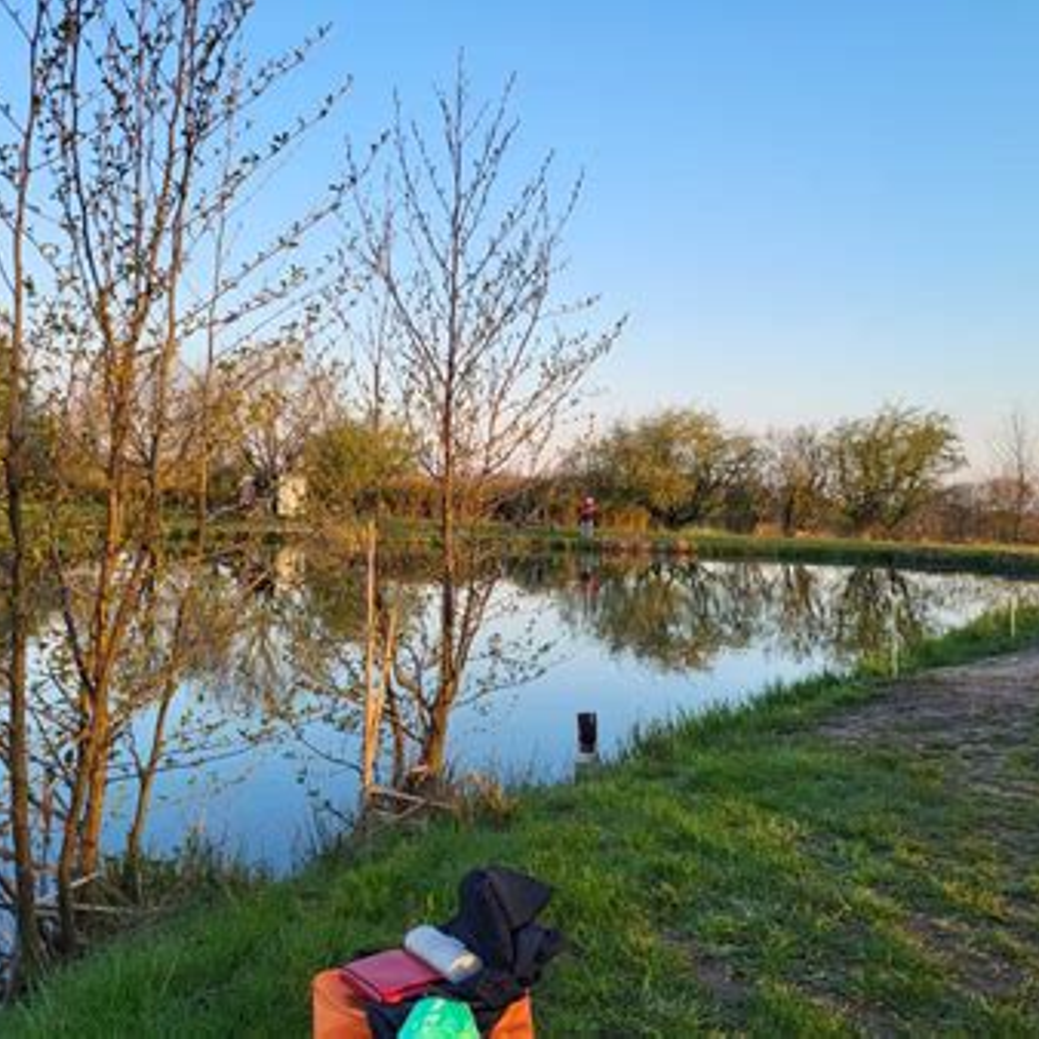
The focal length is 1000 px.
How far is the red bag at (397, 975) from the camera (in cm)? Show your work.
Endpoints: (339, 968), (441, 981)
Actual size ≈ 24.2 cm
Size in pixels = √((441 - 339)² + (981 - 968)²) = 103 px
Depth = focal length · actual size / size in pixels = 1000 · 24.2 / 103 = 235.0 cm
